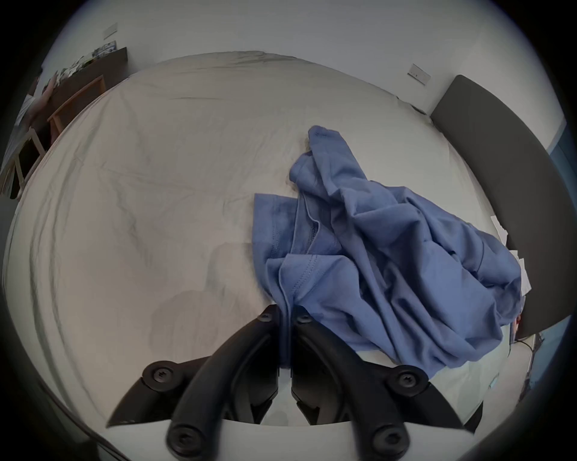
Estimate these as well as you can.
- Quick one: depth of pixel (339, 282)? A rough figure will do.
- Around 12cm.
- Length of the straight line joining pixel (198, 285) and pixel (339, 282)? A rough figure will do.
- Around 10cm.
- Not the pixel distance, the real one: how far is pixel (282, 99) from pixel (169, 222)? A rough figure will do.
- Around 30cm.
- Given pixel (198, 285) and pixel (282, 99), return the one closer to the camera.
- Pixel (198, 285).
